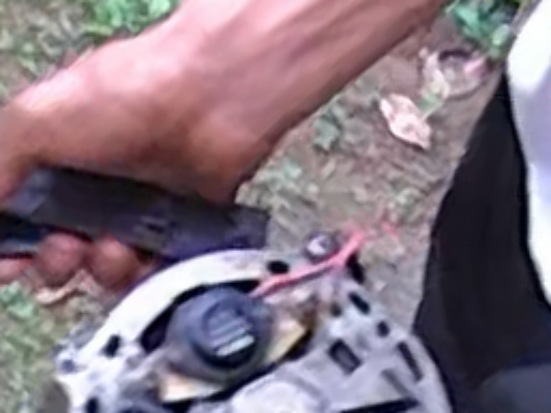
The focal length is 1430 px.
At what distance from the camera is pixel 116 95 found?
0.503 meters

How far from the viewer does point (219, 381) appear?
483mm

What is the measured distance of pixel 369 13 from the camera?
0.508m

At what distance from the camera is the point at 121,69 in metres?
0.504

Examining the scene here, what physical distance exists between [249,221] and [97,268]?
6.2cm

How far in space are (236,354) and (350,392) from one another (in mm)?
47

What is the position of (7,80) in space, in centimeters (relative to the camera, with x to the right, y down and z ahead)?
(-29.4, -13.8, 157.5)

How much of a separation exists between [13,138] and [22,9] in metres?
1.110

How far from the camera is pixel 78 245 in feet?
1.756

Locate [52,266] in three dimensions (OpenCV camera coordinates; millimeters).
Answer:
(-85, 23, 543)

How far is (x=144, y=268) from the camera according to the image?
0.549 metres

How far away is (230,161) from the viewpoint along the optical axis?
51.9cm

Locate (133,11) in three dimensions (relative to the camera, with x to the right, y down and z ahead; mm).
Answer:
(-155, -213, 1576)

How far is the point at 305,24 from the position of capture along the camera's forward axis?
1.656 ft

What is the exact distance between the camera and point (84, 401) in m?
0.476
